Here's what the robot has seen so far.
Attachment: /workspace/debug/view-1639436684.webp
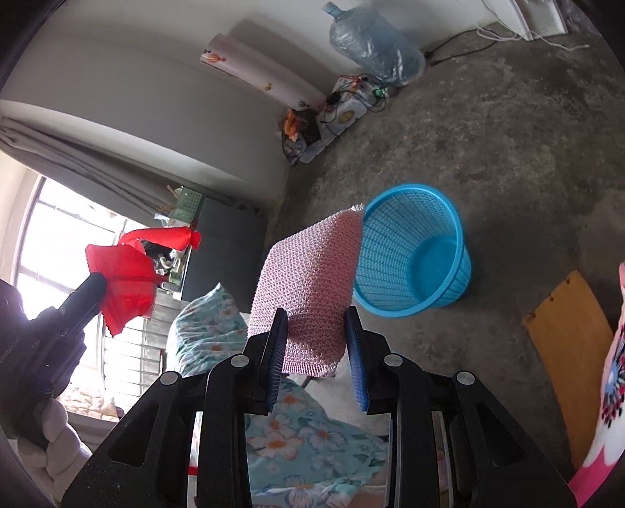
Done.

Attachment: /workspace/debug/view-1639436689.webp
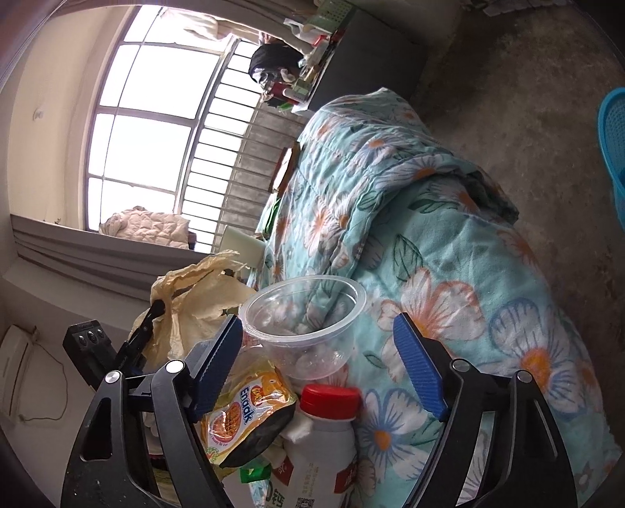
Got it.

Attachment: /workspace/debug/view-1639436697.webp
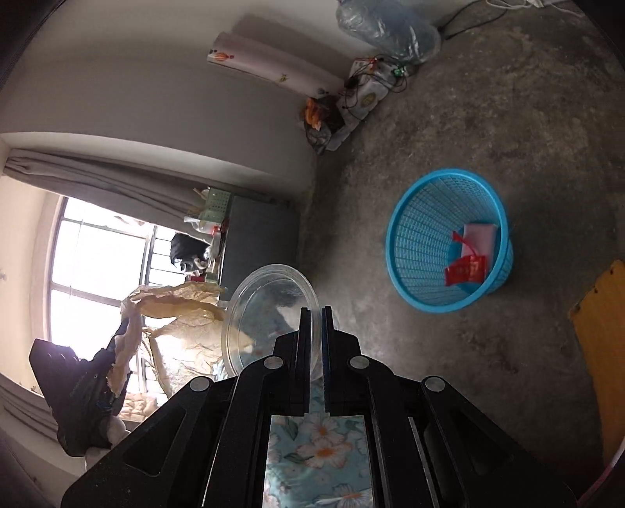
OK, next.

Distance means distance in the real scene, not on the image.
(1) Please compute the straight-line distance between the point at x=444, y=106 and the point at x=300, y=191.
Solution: 93.3 cm
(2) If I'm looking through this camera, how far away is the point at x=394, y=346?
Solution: 66.7 cm
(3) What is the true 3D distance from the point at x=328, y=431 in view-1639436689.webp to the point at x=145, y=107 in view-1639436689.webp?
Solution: 276.6 cm
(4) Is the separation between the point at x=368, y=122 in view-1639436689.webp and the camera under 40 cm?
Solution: yep
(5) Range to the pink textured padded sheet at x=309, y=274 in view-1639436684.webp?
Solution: 12.8 cm
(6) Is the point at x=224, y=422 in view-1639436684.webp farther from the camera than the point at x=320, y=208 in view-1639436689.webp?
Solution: nope
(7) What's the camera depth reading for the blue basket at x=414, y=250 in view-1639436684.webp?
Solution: 58.7 cm
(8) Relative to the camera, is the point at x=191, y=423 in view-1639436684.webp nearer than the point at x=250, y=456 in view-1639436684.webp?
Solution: yep
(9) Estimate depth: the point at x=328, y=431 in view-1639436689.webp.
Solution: 12.4 cm
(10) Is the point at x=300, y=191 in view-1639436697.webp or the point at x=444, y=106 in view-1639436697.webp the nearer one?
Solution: the point at x=444, y=106 in view-1639436697.webp
